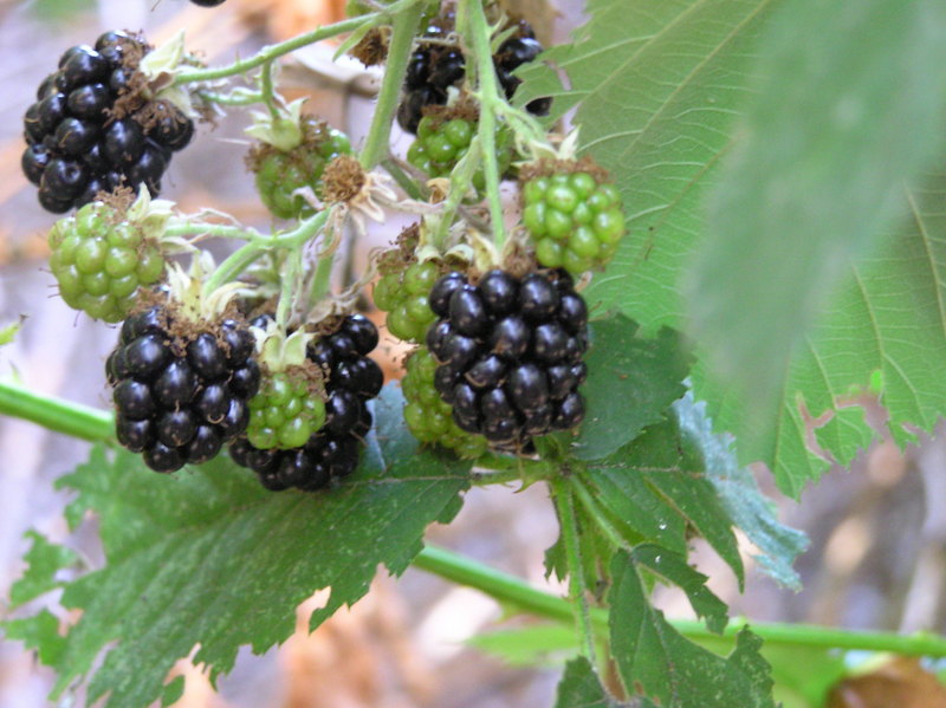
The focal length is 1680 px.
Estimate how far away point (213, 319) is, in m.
0.178
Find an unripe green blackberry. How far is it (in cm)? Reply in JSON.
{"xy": [107, 257], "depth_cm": 18.0}
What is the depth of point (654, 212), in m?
0.196
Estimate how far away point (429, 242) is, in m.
0.177
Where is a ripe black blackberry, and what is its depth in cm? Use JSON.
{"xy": [99, 127], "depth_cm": 19.3}
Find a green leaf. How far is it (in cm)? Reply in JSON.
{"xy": [742, 495], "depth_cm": 22.3}
